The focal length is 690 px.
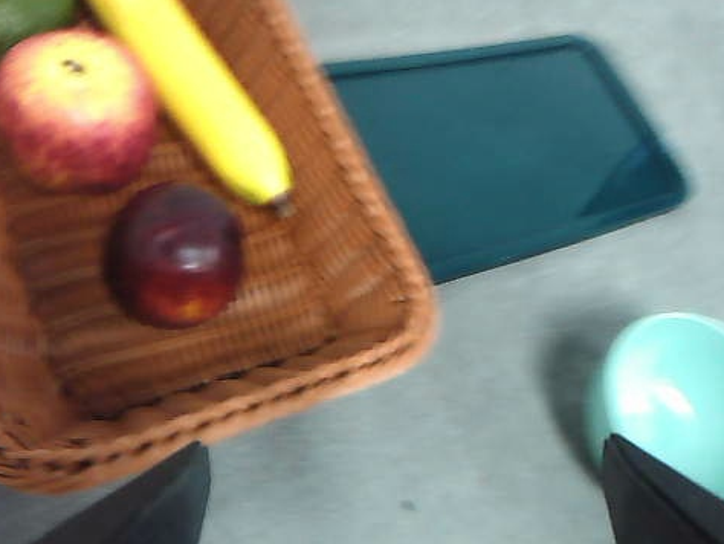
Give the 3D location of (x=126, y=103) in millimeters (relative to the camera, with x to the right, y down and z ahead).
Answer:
(-104, -75, 320)

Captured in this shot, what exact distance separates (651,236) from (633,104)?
11.7cm

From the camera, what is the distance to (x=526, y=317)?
41.5 centimetres

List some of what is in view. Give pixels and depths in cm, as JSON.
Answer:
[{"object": "red-orange apple", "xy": [74, 107], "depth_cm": 30.8}, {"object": "brown wicker basket", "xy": [368, 338], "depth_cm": 32.9}, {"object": "yellow banana", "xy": [170, 52], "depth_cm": 36.0}, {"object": "plum", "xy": [179, 251], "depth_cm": 29.9}, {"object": "dark green tray", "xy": [504, 153], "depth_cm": 46.9}]

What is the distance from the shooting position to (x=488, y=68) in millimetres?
505

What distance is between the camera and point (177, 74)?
14.13 inches

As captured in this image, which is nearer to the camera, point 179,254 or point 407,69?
point 179,254

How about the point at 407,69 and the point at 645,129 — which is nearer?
the point at 407,69

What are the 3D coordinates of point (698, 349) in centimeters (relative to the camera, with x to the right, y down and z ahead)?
(19.9, 4.6, 39.8)

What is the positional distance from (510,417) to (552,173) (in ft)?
0.599

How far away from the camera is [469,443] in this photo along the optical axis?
1.201 ft

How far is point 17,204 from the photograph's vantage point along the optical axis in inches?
13.71

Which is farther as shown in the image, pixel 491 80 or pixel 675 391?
pixel 491 80

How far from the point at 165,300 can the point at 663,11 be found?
52.8 cm

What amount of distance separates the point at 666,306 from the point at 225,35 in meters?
0.326

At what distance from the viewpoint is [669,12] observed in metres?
0.615

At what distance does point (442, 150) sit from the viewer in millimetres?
454

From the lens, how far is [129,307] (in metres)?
0.320
